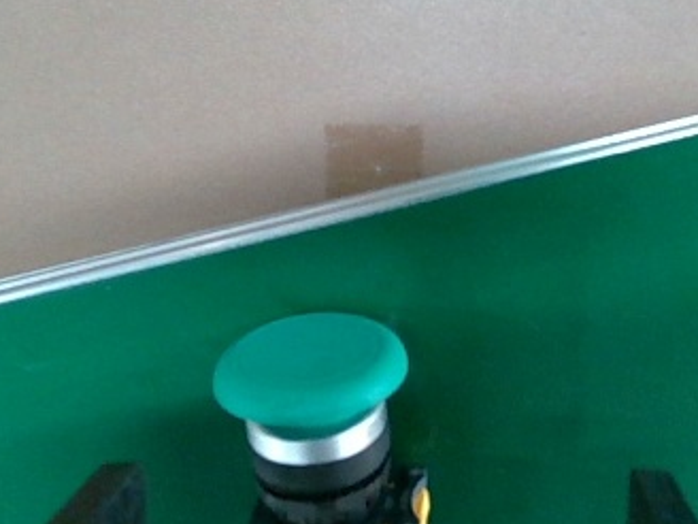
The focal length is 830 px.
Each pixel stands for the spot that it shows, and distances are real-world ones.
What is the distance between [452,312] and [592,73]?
3.69 inches

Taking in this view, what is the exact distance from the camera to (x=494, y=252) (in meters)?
0.18

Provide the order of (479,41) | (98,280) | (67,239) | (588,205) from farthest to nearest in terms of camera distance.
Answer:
1. (67,239)
2. (479,41)
3. (98,280)
4. (588,205)

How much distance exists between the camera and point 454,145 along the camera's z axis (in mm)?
243

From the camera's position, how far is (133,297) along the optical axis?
195 millimetres

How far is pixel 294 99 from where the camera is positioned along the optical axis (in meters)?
0.25

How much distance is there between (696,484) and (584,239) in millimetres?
64

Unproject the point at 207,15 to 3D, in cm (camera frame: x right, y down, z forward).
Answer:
(-4.1, -7.3, 24.4)

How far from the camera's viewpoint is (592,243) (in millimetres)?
175

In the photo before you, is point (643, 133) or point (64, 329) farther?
point (64, 329)

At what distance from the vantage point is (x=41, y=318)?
7.86 inches

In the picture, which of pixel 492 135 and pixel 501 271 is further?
pixel 492 135

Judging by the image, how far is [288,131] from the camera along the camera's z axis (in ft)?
0.82

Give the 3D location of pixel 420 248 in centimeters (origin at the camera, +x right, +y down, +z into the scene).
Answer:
(1.6, -0.3, 18.1)

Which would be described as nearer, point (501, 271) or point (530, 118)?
point (501, 271)

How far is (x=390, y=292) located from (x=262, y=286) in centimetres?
2.9

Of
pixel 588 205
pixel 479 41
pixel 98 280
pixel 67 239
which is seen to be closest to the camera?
pixel 588 205

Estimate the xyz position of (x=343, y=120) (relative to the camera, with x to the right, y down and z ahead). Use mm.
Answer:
(-1, -43, 246)

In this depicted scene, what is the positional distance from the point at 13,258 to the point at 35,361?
83mm

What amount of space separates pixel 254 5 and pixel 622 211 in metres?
0.13

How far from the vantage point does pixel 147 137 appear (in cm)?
25.7

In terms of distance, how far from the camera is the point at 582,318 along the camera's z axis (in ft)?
0.59
